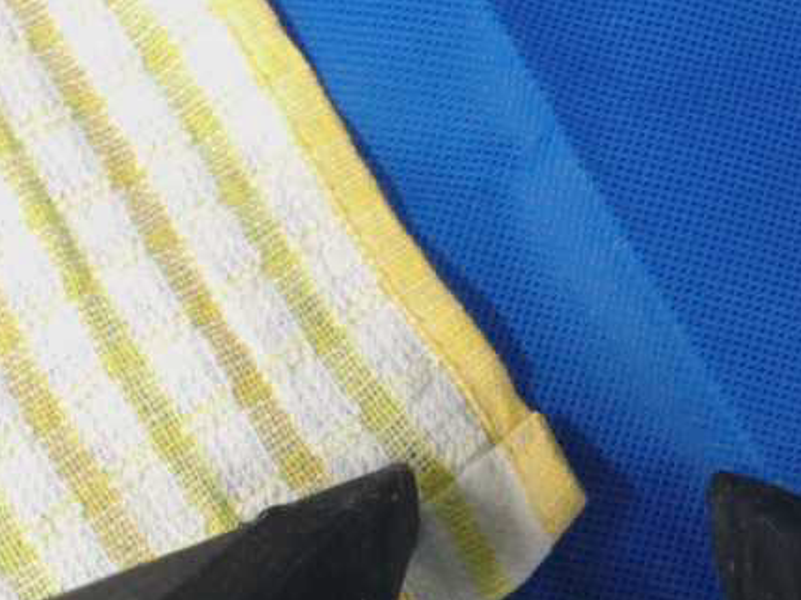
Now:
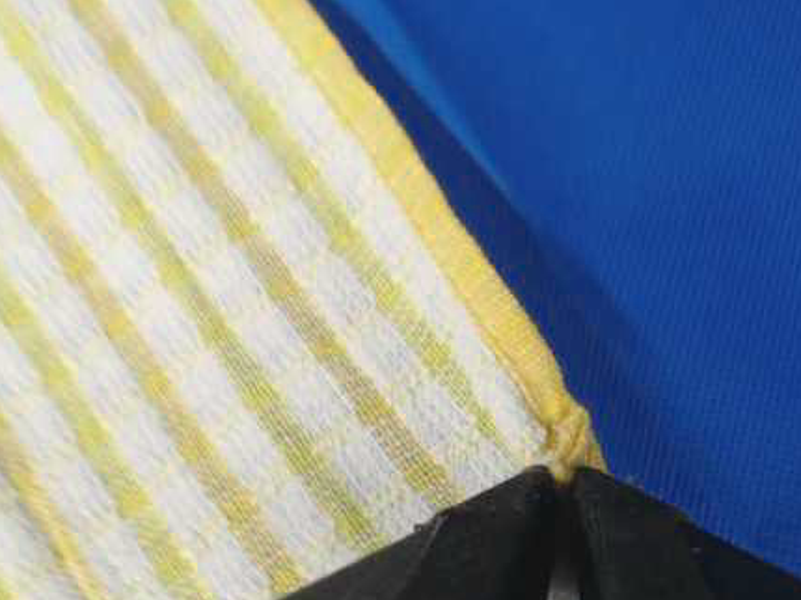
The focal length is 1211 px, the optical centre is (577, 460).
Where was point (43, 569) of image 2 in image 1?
out of view
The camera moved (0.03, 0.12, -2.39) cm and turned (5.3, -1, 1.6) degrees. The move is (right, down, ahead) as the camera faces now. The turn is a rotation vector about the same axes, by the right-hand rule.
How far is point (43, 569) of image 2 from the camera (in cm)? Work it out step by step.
In image 1: out of view, so can't triangulate
Depth: about 18.2 cm
